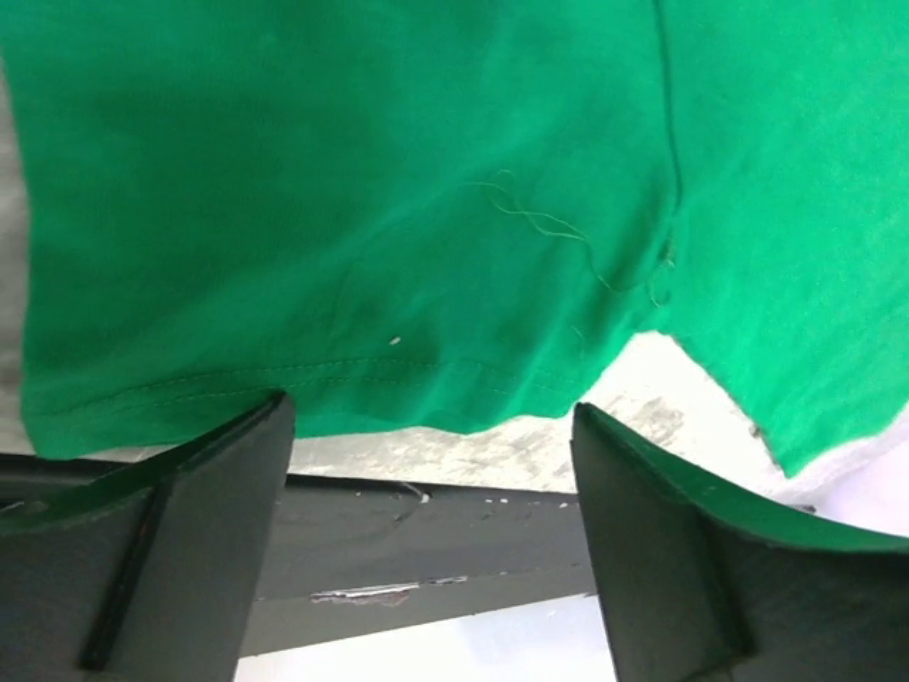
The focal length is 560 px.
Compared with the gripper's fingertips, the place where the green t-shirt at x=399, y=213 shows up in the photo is higher.
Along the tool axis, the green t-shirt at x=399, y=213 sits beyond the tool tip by 18 millimetres.
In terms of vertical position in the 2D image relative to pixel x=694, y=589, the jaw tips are further up.
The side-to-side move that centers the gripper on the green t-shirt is 6 millimetres to the left.
